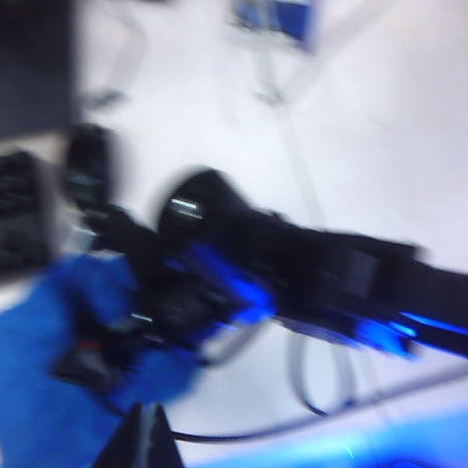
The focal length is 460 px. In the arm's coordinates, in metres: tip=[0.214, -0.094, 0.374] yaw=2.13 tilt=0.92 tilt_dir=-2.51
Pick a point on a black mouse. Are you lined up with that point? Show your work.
Black mouse: at (90, 158)
Going straight down, the gripper lands at: (215, 425)
Offset right in the image ≈ -0.131 m
Offset up in the image ≈ 0.259 m
Image right, in the arm's axes = (cos(yaw), sin(yaw)) = (cos(2.13), sin(2.13)) = (-0.531, 0.848)
Image up, in the arm's axes = (-sin(yaw), cos(yaw)) = (-0.848, -0.531)
Move = offset right × image right + offset up × image up = -0.131 × (-0.531, 0.848) + 0.259 × (-0.848, -0.531) = (-0.150, -0.249) m
Target = tip + move = (0.214, -0.094) + (-0.150, -0.249) = (0.064, -0.343) m
Distance to move = √((-0.150)² + (-0.249)²) = 0.291 m
Lined up (within 0.02 m)? 0.291 ≥ 0.02, so no
